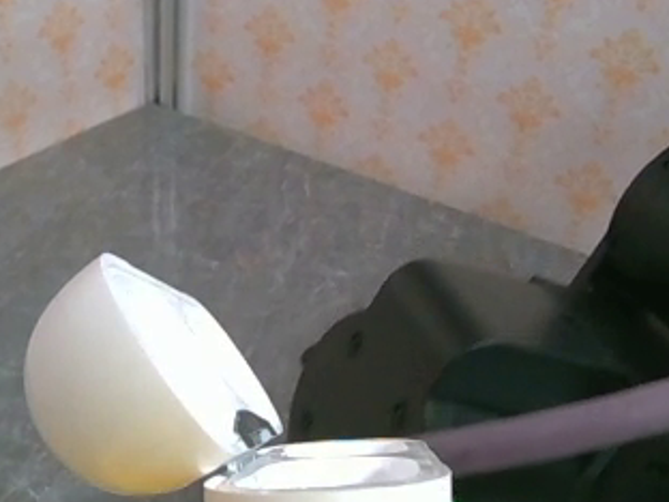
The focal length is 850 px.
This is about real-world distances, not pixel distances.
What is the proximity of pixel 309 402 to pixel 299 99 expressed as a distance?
708 millimetres

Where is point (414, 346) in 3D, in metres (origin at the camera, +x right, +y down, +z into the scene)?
(0.018, 0.022, 0.190)

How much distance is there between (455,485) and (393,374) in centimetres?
2.8

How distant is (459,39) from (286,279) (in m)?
0.294

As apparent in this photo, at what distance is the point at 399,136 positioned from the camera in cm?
86.0

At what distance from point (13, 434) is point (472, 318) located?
0.391 metres

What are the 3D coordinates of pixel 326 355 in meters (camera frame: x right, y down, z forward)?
(-0.002, 0.027, 0.222)

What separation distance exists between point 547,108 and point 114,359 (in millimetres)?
752

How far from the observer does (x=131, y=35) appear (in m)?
0.911

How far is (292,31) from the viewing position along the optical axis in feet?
2.857

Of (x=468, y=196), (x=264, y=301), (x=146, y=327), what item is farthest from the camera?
(x=468, y=196)

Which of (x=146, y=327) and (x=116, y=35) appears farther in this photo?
(x=116, y=35)

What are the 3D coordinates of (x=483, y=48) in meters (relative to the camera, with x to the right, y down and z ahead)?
(0.137, -0.186, 0.780)

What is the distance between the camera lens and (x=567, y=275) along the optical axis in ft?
2.371

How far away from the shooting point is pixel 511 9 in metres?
0.752

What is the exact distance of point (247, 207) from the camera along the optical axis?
0.758 meters

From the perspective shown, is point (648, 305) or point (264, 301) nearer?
point (648, 305)

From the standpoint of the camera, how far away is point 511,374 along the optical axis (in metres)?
0.186

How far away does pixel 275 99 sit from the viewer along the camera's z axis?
91.7 cm

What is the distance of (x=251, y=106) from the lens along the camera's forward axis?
0.935 m

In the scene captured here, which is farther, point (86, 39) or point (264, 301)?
point (86, 39)

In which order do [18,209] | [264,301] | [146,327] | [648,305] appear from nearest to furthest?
[146,327] < [648,305] < [264,301] < [18,209]

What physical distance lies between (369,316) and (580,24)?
0.596 metres
